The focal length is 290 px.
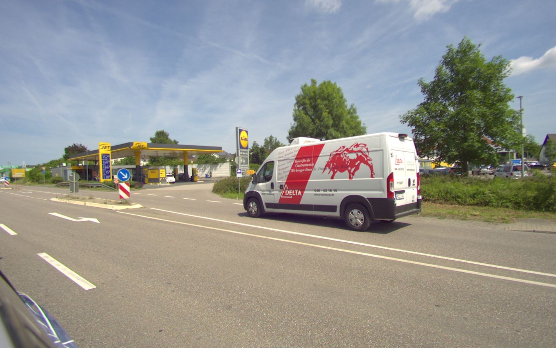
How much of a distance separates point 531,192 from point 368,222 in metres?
7.78

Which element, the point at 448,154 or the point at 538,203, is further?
the point at 538,203

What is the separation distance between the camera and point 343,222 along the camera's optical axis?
8884mm

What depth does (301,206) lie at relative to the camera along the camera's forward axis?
344 inches

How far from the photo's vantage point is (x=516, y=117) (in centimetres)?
1758

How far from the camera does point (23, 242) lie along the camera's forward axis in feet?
22.7

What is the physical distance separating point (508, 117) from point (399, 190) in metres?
14.2

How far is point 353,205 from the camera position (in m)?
7.51

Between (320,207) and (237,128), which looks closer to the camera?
(320,207)

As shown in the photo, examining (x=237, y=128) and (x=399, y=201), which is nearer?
(x=399, y=201)

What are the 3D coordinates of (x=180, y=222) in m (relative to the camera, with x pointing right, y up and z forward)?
(-3.03, -1.58, 9.41)

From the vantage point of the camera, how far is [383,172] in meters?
6.98

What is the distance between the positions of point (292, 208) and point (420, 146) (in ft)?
13.4

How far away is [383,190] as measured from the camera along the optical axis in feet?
22.9

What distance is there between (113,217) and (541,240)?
42.0ft

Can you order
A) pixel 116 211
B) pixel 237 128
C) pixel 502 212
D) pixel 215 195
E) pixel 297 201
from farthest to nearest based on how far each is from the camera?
pixel 237 128 → pixel 215 195 → pixel 116 211 → pixel 502 212 → pixel 297 201

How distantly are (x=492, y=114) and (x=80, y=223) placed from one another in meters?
21.5

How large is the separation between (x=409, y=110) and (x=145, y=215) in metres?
17.3

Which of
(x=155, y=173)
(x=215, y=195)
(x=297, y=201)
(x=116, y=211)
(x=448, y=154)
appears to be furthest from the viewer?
(x=155, y=173)

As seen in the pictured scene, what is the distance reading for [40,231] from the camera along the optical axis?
8238 millimetres

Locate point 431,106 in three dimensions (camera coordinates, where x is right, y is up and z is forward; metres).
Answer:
(10.19, 4.15, 18.65)

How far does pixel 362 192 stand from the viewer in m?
7.33

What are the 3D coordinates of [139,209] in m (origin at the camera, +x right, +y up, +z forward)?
(-6.31, -1.65, 13.57)
